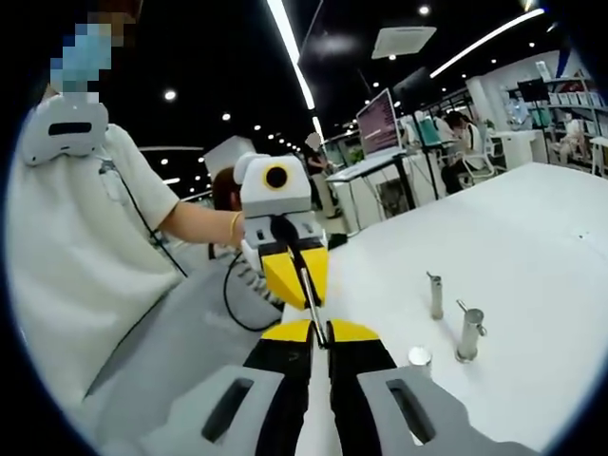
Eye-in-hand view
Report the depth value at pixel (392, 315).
24.6 cm.
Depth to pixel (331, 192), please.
386.2 cm.
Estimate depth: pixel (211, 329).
25.6 cm.
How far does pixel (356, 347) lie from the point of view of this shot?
7.4 cm.
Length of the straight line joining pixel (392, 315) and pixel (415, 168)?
194.2 cm.
